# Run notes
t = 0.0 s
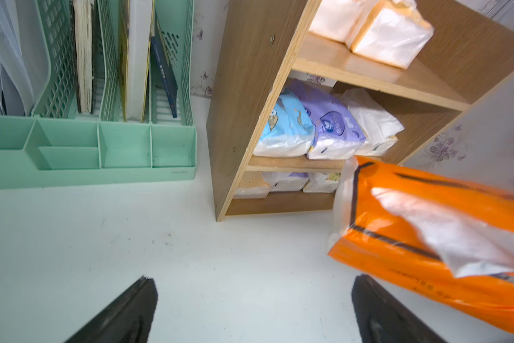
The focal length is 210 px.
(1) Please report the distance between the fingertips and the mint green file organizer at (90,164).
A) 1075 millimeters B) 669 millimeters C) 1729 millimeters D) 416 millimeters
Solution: D
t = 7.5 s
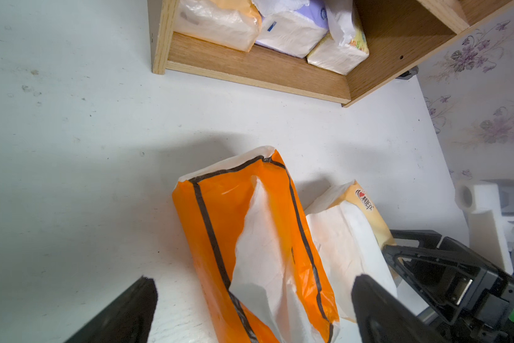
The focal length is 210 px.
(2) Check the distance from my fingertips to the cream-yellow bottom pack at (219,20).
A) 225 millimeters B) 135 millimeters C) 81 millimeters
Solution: A
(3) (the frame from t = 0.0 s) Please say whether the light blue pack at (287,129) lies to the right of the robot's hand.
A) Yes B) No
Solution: A
